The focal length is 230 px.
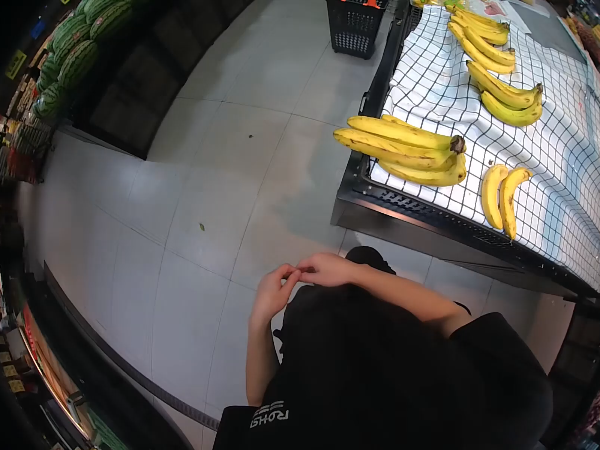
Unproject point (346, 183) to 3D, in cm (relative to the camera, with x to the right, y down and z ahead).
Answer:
(11.7, -10.5, 56.5)

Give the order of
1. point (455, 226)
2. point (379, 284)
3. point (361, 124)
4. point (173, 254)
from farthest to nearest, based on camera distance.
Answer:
point (173, 254) > point (455, 226) > point (361, 124) > point (379, 284)

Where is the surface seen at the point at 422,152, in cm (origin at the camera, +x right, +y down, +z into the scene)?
(22.8, -13.9, 37.5)

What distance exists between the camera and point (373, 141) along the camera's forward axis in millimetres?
392

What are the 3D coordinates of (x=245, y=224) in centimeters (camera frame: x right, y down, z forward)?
(-34.4, -0.6, 143.9)

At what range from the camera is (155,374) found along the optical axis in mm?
1379

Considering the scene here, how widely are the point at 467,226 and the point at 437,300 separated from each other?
0.989 feet

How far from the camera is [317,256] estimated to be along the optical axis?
44.9 centimetres

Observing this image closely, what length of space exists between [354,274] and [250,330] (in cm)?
22.2

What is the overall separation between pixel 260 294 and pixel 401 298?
0.26 m

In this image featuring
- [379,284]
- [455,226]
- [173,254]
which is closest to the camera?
[379,284]

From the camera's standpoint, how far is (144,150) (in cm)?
154.7

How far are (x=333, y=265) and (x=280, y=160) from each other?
1.12 m

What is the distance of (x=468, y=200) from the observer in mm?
430

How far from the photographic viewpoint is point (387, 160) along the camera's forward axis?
1.345ft

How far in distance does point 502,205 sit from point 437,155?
248 mm

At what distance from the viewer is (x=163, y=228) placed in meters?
1.50

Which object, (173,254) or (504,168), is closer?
(504,168)

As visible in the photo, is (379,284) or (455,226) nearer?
(379,284)

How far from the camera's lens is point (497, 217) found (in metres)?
0.39

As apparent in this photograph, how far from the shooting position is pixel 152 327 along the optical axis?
1.42 meters

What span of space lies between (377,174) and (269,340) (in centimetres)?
40.1
